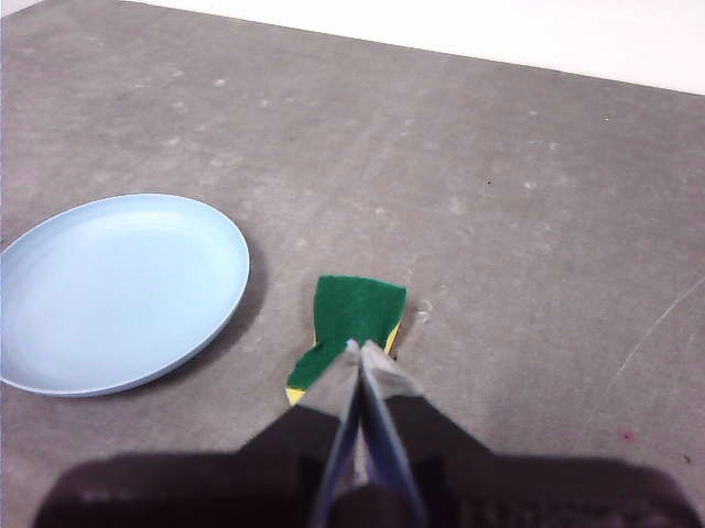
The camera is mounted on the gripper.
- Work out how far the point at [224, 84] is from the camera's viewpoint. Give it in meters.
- 0.645 meters.
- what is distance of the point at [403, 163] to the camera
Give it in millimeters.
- 532 millimeters.
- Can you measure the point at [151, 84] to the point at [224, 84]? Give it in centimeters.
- 9.2 centimeters.
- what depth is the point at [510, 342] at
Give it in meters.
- 0.374 meters.
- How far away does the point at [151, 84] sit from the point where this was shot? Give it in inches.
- 25.2 inches.
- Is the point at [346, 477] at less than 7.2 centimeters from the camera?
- No.
